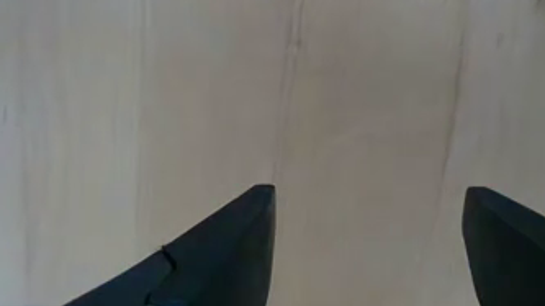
Find the depth of the spot at pixel column 319, row 18.
I'd say 0.138 m.

State how much farther from the camera the spot at pixel column 33, row 226 is than the spot at pixel column 249, row 22.
Roughly 0.056 m farther from the camera.

What is the depth value of the spot at pixel column 102, row 89?
The camera is 0.172 m from the spot at pixel column 102, row 89.

distance camera the spot at pixel column 143, row 121
I'd say 0.169 m.

Depth reading at the spot at pixel column 535, row 288?
I'd estimate 0.076 m.

What's the depth of the spot at pixel column 105, row 131 in this frame?
The camera is 0.177 m from the spot at pixel column 105, row 131.

